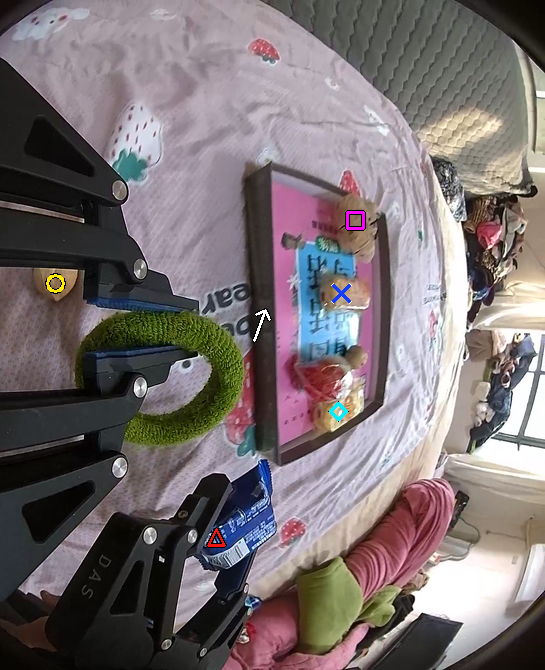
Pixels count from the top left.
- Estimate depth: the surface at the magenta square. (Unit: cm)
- 25.6 cm
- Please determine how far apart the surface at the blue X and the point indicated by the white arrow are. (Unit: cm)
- 10.0 cm
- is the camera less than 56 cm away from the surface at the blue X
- yes
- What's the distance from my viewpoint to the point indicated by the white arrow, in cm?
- 23.0 cm
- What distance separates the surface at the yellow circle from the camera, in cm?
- 12.3 cm
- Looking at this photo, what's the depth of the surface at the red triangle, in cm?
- 10.8 cm
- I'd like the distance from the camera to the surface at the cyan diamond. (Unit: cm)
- 29.9 cm
